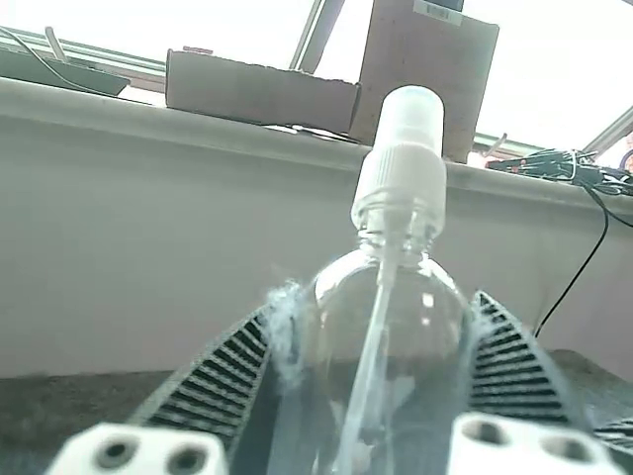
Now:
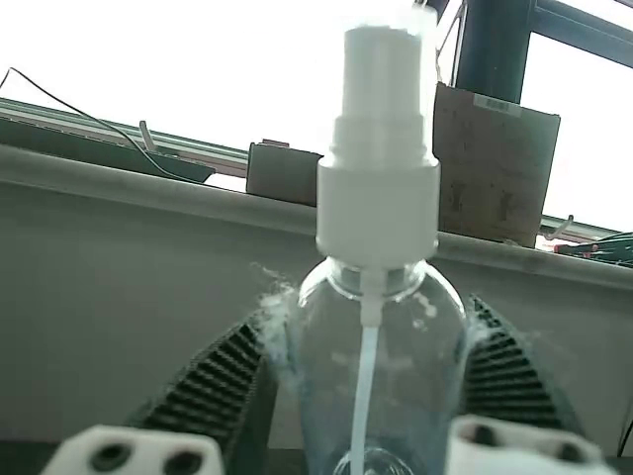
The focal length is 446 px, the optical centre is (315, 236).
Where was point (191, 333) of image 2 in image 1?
[119, 261]
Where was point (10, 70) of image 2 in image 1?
out of view
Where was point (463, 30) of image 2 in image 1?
out of view
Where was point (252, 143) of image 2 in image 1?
[170, 50]
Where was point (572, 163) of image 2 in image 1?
[508, 79]
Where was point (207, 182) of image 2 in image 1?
[121, 95]
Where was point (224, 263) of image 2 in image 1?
[149, 186]
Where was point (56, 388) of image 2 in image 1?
out of view
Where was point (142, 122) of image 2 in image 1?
[49, 28]
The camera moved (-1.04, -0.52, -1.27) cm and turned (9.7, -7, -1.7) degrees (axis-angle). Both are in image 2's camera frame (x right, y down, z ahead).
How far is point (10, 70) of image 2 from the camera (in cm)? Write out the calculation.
In image 1: out of view, so can't triangulate
Estimated depth ≈ 73.7 cm
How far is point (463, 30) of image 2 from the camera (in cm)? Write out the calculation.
In image 1: out of view, so can't triangulate
Estimated depth ≈ 58.0 cm
